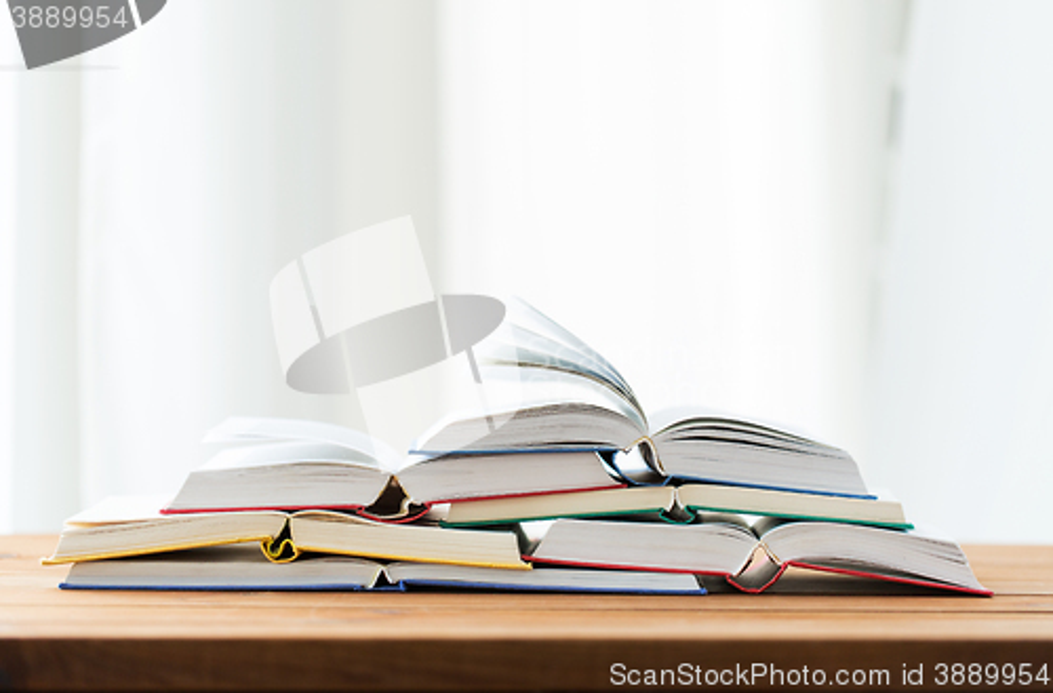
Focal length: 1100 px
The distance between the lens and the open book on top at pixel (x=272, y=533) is 489 millimeters.
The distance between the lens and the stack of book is 501 millimeters.
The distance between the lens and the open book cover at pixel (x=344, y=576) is 491 millimeters.
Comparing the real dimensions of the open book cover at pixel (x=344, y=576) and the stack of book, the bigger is the stack of book.
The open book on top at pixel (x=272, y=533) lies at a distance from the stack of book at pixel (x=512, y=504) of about 107 millimeters.
